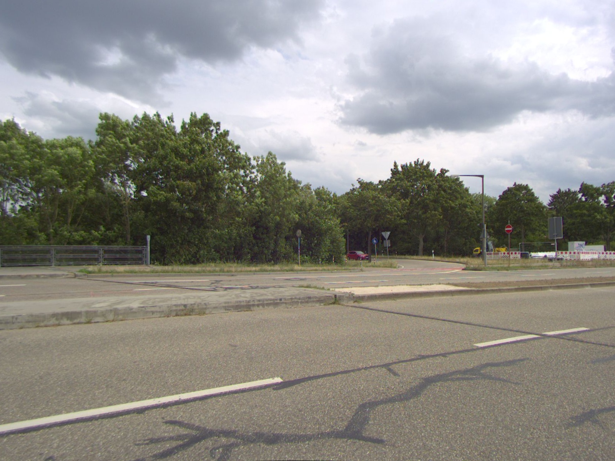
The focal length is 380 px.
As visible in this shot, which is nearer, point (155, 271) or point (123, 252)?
point (155, 271)

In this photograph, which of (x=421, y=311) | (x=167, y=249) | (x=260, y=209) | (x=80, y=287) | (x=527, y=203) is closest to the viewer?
(x=421, y=311)

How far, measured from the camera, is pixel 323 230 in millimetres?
33679

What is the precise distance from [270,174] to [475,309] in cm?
2019

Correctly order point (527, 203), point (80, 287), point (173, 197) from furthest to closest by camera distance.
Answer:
point (527, 203) → point (173, 197) → point (80, 287)

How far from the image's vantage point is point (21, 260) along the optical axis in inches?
812

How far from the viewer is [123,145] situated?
2159 centimetres

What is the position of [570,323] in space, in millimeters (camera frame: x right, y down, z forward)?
(4712, 1606, 6874)

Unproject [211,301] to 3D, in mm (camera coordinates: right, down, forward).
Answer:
(-1809, 1287, 7055)

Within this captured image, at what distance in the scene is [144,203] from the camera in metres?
22.2

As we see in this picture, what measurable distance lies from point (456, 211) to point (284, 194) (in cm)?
3664

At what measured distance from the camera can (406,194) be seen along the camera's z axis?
54293mm

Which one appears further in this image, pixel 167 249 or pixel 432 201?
pixel 432 201

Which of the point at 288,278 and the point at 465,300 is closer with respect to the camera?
the point at 465,300

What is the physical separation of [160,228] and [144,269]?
5.69 meters

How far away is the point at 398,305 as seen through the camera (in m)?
8.17

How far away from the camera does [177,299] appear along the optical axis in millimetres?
7182

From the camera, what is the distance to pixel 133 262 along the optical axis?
21.5 m

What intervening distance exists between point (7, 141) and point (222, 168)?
12014 mm

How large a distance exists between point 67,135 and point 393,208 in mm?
32647

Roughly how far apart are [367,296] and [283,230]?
26.9 meters

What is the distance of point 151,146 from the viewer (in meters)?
21.8

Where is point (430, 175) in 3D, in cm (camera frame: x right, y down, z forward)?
(1829, -789, 5680)
